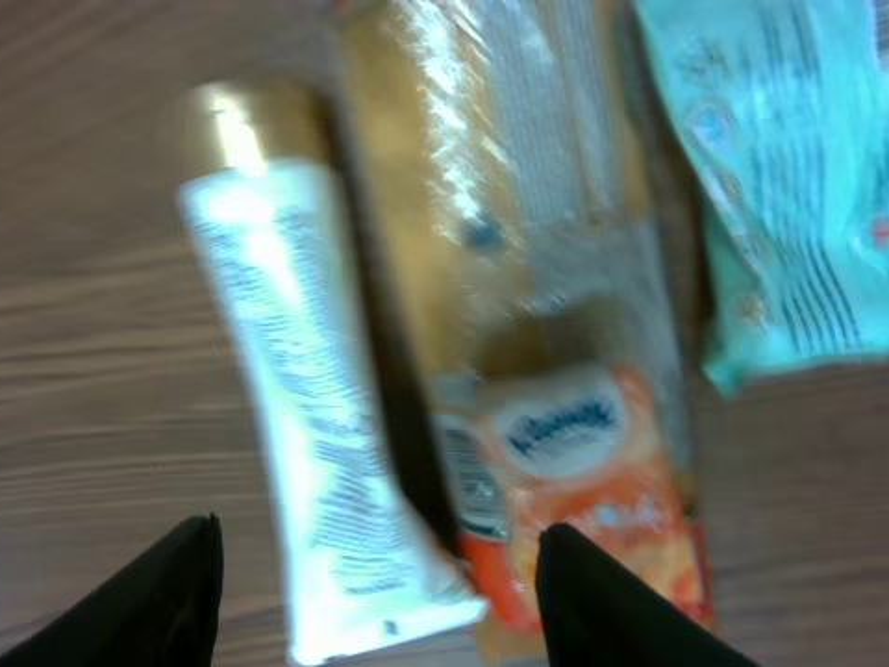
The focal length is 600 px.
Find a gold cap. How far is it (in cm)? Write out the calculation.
Position in the image: (252, 119)
Edges: (186, 132), (322, 115)
Size in pixels = √((322 - 186)² + (132 - 115)²) = 137 px
True size ≈ 4.3 cm
Distance from the camera = focal length · true size / size in pixels = 600 · 4.3 / 137 = 18.8 cm
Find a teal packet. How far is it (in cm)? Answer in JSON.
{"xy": [801, 82], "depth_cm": 15.9}
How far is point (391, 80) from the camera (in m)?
0.171
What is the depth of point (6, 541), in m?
0.294
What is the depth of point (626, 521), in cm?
17.0
